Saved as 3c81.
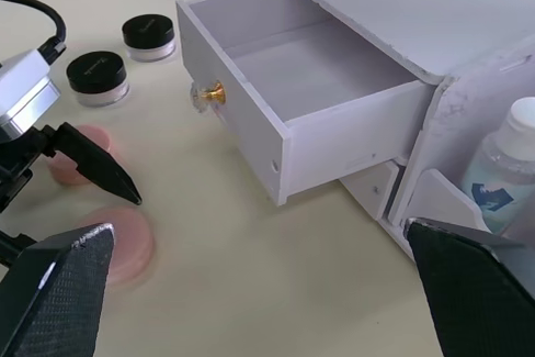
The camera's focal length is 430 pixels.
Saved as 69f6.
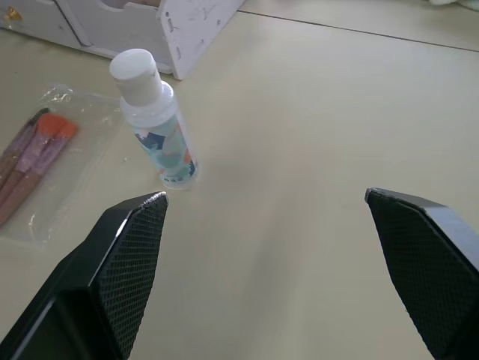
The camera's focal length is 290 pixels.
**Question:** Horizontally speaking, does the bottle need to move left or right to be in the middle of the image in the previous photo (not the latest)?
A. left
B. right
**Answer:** A.

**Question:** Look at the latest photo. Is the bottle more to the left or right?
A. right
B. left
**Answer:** B.

